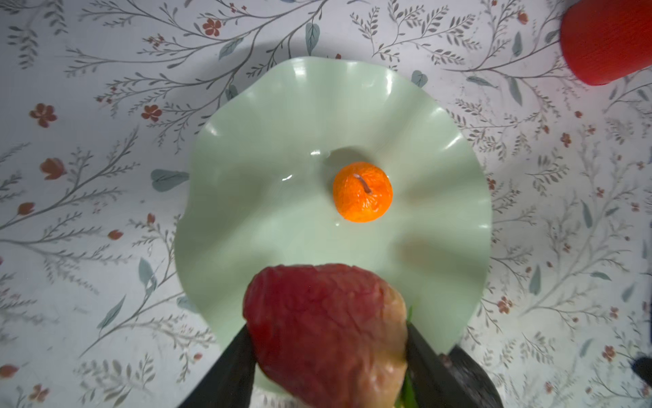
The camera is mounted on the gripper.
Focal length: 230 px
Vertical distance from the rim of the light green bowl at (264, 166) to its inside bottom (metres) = 0.058
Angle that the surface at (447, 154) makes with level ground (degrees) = 44
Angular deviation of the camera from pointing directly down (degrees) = 12
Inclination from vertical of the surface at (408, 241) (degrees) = 44
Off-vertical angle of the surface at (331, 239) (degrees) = 89
